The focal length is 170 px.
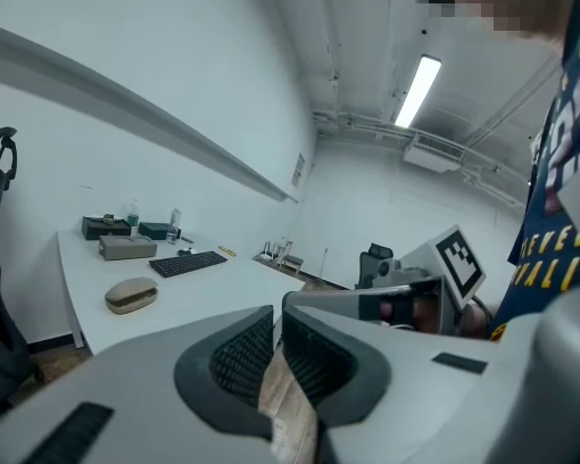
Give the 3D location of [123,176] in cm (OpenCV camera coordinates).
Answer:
(-91.2, -29.6, 67.3)

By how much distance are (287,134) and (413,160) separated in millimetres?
2445

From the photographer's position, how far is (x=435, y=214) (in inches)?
112.22

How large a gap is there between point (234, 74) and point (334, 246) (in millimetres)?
3131

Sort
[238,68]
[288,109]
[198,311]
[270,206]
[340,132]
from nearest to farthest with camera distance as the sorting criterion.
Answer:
[198,311]
[238,68]
[288,109]
[270,206]
[340,132]

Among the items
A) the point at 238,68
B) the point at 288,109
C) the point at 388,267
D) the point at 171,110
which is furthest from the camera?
the point at 288,109

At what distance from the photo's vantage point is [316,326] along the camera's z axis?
3.12 inches

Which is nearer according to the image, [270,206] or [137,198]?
[137,198]

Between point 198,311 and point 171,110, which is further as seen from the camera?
point 171,110

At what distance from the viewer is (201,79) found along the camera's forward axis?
73.6cm

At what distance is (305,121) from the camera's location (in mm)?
2466

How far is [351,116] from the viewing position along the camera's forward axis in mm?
2435

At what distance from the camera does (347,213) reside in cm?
334.3

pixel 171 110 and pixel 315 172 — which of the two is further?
pixel 315 172

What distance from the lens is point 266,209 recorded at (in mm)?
2534

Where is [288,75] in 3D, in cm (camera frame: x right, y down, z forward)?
(1.0, -181.9, 156.0)

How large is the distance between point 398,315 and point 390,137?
381.8cm

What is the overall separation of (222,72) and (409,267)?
56.24 inches

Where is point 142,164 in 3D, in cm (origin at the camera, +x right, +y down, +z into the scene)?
(-85.8, -39.2, 75.8)

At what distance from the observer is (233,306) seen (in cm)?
58.6

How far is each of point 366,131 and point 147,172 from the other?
131.97 inches

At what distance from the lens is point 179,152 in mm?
961

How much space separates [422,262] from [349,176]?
3.565 metres
